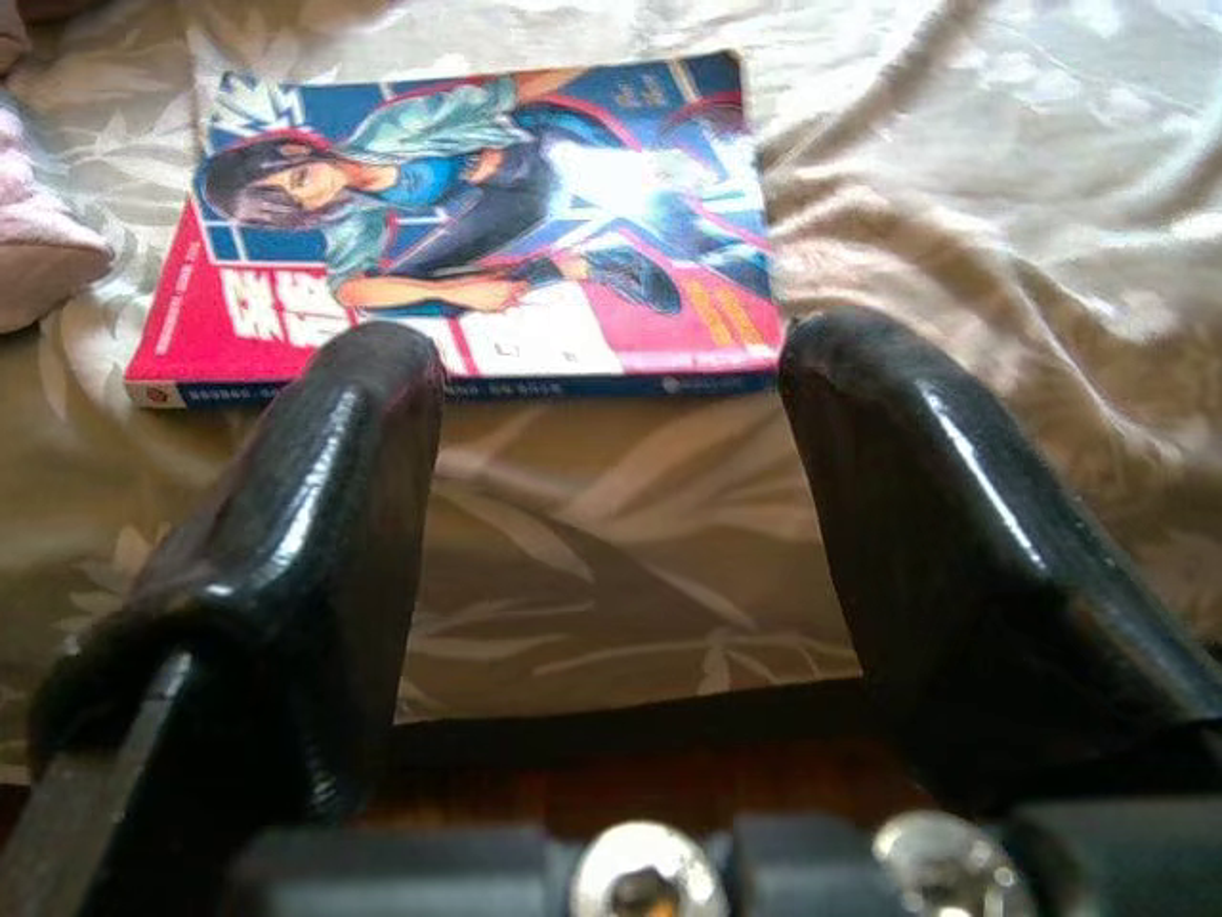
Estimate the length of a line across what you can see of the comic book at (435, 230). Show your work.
Real size ≈ 21.2 cm
Edge pixels: (176, 237), (764, 222)
Size in the image = sqrt((764 - 176)^2 + (237 - 222)^2) = 588 px
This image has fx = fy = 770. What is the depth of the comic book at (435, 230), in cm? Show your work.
Depth = focal length * real size / size in the image = 770 * 21.2 / 588 = 27.8 cm
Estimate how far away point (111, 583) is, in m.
0.265
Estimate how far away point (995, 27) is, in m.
0.345
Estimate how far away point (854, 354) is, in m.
0.078
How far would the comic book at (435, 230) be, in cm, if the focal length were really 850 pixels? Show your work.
Depth = focal length * real size / size in the image = 850 * 21.2 / 588 = 30.6 cm
